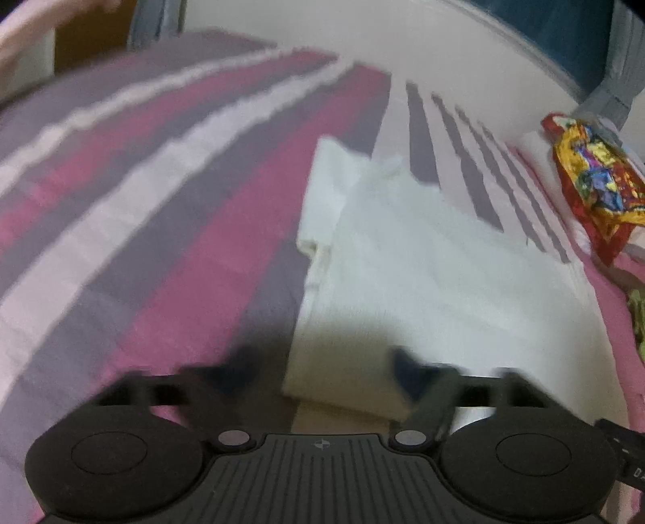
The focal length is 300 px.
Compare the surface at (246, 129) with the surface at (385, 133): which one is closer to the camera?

the surface at (246, 129)

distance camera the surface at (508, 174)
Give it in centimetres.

about 60.1 cm

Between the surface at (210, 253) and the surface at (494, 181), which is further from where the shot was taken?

the surface at (494, 181)

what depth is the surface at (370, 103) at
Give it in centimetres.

about 55.4 cm

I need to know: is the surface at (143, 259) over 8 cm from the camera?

yes

